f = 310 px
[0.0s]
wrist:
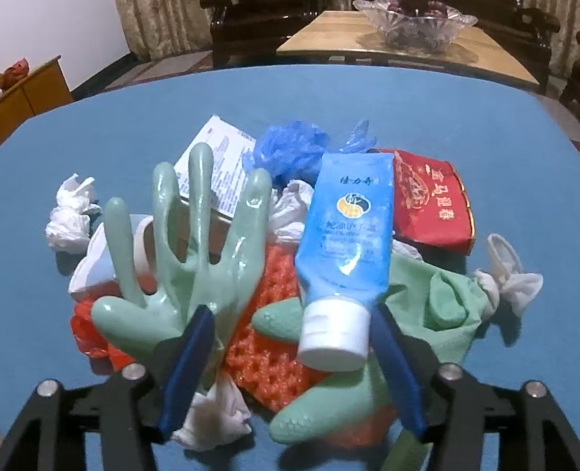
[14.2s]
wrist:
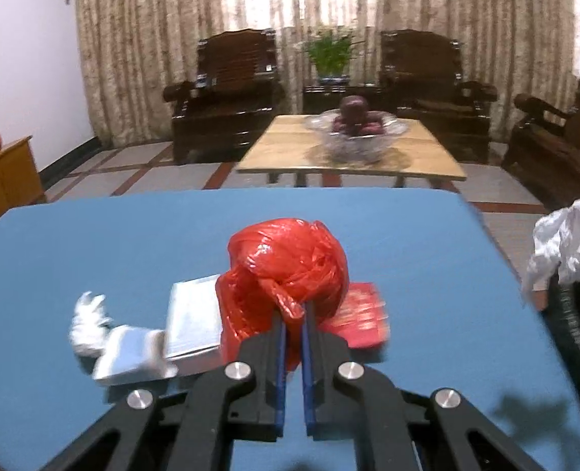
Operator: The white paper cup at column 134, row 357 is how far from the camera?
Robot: The distance between the lens and the white paper cup at column 134, row 357 is 26.6 cm.
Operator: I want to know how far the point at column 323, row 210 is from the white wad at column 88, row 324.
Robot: As the crow flies, the point at column 323, row 210 to the white wad at column 88, row 324 is 41.0 cm.
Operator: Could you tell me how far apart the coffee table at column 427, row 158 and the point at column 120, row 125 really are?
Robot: The distance from the coffee table at column 427, row 158 to the point at column 120, row 125 is 332.2 cm.
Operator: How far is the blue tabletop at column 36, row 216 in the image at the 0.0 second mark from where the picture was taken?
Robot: The distance between the camera and the blue tabletop at column 36, row 216 in the image at the 0.0 second mark comes out to 30.0 cm.
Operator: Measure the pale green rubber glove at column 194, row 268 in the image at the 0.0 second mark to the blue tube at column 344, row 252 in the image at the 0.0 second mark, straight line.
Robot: The actual distance between the pale green rubber glove at column 194, row 268 in the image at the 0.0 second mark and the blue tube at column 344, row 252 in the image at the 0.0 second mark is close to 7.0 cm.
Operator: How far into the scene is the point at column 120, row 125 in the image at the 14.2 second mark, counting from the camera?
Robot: The range from the camera to the point at column 120, row 125 in the image at the 14.2 second mark is 297.1 cm.
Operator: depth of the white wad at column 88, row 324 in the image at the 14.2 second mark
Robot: The camera depth at the white wad at column 88, row 324 in the image at the 14.2 second mark is 29.8 cm.
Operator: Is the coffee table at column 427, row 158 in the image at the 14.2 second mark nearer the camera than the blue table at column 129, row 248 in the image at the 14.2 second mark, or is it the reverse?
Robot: The coffee table at column 427, row 158 in the image at the 14.2 second mark and the blue table at column 129, row 248 in the image at the 14.2 second mark differ in depth, and the closer of them is the blue table.
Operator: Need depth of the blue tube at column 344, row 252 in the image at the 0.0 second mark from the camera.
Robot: The image puts the blue tube at column 344, row 252 in the image at the 0.0 second mark at a depth of 14.6 cm.
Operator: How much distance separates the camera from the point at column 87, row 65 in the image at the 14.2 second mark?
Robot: The depth of the point at column 87, row 65 in the image at the 14.2 second mark is 257.1 cm.
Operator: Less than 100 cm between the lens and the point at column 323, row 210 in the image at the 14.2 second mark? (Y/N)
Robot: Y.
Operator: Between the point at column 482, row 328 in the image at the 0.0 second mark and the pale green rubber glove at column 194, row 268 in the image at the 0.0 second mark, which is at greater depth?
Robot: Between the point at column 482, row 328 in the image at the 0.0 second mark and the pale green rubber glove at column 194, row 268 in the image at the 0.0 second mark, the one lying at greater depth is the point at column 482, row 328 in the image at the 0.0 second mark.
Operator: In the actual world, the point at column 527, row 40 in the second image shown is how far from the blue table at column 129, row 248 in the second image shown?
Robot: The distance separating the point at column 527, row 40 in the second image shown and the blue table at column 129, row 248 in the second image shown is roughly 370.4 cm.
